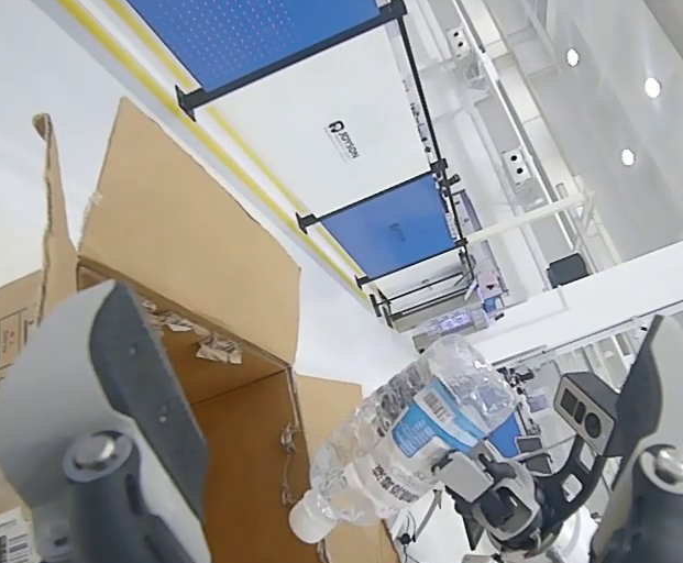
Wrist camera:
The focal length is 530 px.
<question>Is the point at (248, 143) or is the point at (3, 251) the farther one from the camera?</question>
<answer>the point at (248, 143)</answer>
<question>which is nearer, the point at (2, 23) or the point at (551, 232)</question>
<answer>the point at (2, 23)</answer>
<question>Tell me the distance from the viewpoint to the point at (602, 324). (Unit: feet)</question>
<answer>roughly 17.1 feet</answer>
